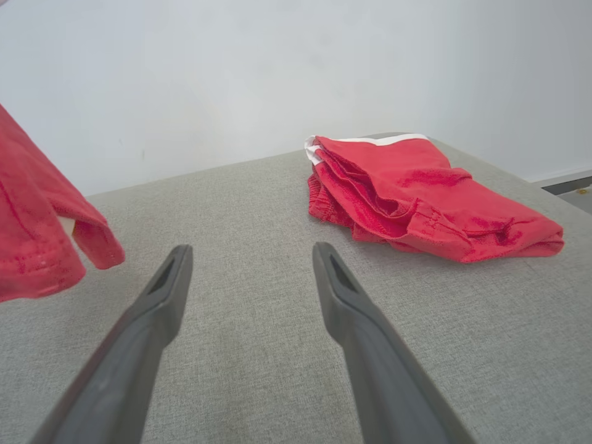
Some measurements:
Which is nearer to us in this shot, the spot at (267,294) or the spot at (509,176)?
The spot at (267,294).
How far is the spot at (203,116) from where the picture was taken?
58.1 centimeters.
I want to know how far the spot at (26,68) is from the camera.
47.5 centimeters.
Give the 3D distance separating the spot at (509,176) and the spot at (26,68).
74.2 centimeters.
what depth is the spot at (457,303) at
20.4 centimeters.
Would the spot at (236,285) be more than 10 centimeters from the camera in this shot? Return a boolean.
True
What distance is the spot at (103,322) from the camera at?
19.9 centimeters.
